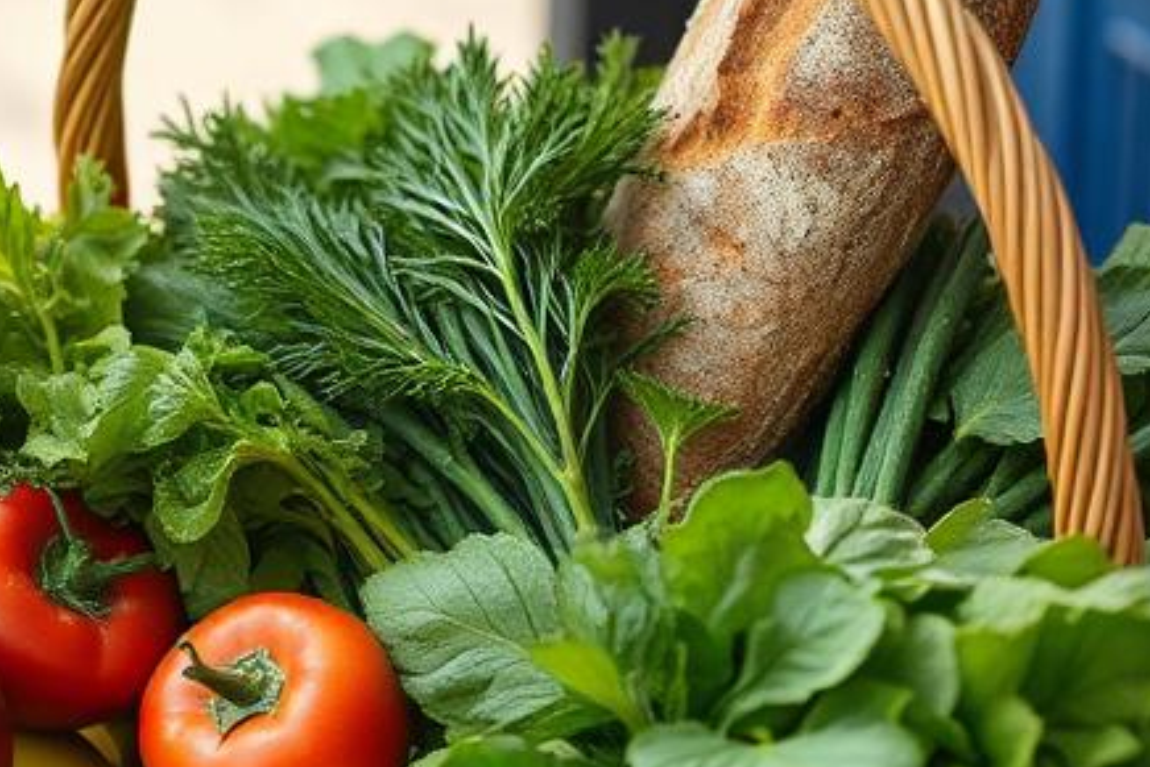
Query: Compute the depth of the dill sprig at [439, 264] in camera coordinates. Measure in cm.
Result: 120.4 centimeters
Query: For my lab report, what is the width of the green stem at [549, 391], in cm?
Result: 0.6 centimeters
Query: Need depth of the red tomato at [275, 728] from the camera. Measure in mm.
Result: 1103 millimeters
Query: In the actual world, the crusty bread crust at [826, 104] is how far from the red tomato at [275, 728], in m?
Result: 0.257 meters
